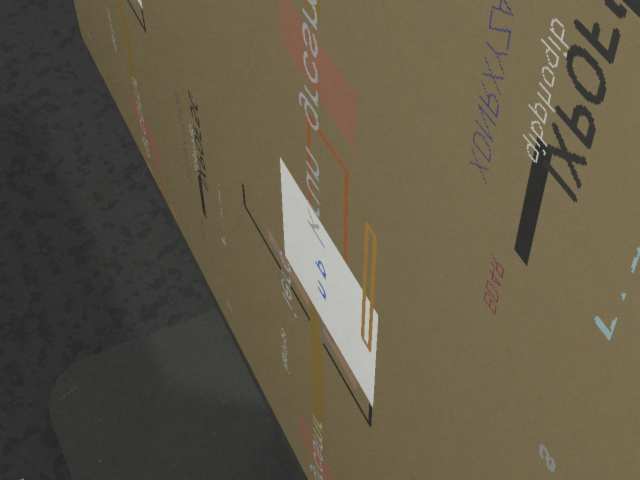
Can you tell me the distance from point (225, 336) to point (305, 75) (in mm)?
315

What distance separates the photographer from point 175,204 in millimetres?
477

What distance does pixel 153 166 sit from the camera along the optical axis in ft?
1.634

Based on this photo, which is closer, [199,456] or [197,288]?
[199,456]

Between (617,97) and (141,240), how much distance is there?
0.484 meters

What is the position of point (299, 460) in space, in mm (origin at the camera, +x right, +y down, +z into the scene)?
(-8, 83, 414)

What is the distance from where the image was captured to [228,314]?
449 mm

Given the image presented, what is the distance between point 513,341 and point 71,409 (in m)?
0.370

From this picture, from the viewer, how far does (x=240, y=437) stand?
512 mm

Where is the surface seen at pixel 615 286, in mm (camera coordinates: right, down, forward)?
(41, 6, 152)

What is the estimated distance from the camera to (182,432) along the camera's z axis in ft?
1.687

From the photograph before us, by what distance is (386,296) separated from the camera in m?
0.248

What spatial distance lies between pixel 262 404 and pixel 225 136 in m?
0.212

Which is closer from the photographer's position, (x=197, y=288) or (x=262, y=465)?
(x=262, y=465)

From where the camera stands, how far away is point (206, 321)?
554 mm

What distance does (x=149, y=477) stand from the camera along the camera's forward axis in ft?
1.639

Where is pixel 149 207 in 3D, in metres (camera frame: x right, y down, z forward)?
(-0.095, -0.018, 0.615)

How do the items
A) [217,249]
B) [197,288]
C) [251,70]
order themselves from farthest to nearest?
[197,288], [217,249], [251,70]

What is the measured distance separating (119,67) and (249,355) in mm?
147

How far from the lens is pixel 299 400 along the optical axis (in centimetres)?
37.6

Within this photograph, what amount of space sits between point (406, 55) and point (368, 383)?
0.118m

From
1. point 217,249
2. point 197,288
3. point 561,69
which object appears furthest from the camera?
point 197,288
